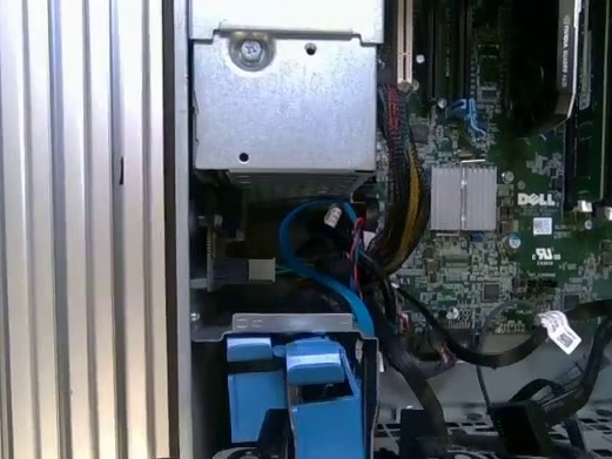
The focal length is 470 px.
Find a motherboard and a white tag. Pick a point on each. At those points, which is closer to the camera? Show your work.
Motherboard: at (569, 242), depth ≈ 31.8 cm
White tag: at (556, 324), depth ≈ 21.2 cm
Depths: 21.2 < 31.8
Closer to the camera: white tag
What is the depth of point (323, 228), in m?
0.24
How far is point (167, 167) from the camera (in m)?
0.16
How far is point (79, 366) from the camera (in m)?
0.33
